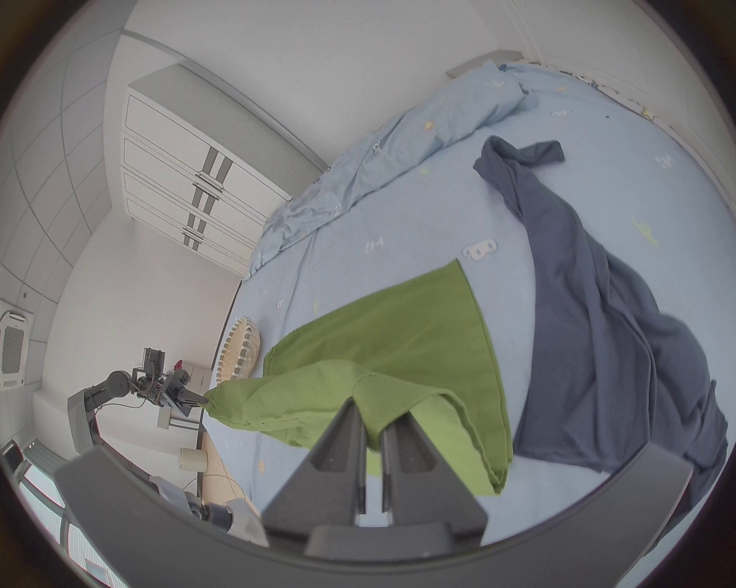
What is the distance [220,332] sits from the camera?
2714mm

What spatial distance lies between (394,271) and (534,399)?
28.3 centimetres

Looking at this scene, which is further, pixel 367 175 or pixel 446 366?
pixel 367 175

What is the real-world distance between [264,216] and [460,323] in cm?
163.1

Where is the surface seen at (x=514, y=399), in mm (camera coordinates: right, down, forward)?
(154, 109, 162)

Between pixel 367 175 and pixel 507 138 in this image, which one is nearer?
pixel 507 138

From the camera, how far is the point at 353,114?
1.093 m

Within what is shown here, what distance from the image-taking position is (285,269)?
758 millimetres

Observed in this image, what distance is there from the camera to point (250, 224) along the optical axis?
1486 millimetres

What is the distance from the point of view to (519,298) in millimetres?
202

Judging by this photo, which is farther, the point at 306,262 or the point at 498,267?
the point at 306,262

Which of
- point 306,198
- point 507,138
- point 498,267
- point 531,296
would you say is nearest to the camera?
point 531,296

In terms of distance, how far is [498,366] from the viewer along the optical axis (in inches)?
7.44

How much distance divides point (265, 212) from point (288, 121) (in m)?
0.735

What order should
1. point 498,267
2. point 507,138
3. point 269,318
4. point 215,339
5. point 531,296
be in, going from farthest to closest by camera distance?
point 215,339
point 269,318
point 507,138
point 498,267
point 531,296

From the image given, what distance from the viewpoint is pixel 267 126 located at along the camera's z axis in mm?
1140

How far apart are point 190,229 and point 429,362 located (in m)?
2.390

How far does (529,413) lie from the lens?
0.138m

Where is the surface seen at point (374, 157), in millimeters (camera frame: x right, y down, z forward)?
(23, -416, 528)

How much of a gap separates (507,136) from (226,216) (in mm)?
1872

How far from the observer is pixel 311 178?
1393 millimetres

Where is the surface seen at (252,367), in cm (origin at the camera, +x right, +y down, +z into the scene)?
(-35.6, 22.5, 54.6)

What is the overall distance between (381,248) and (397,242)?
38 millimetres
